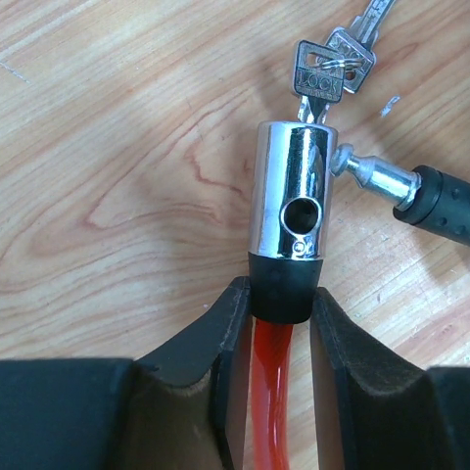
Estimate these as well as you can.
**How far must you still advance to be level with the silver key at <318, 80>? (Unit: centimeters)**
3

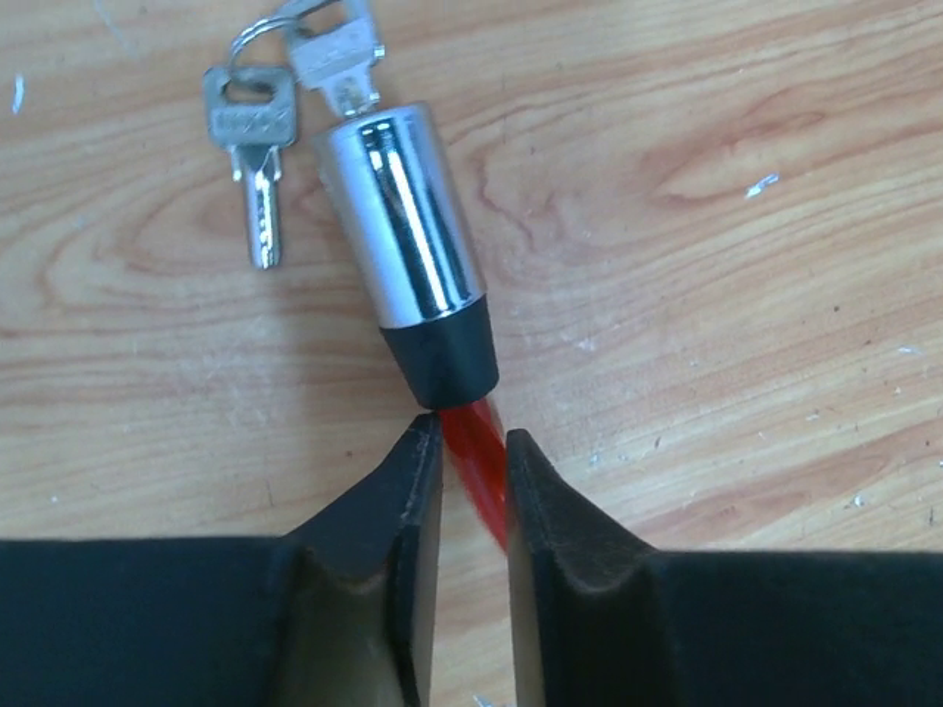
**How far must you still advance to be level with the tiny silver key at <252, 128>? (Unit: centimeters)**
4

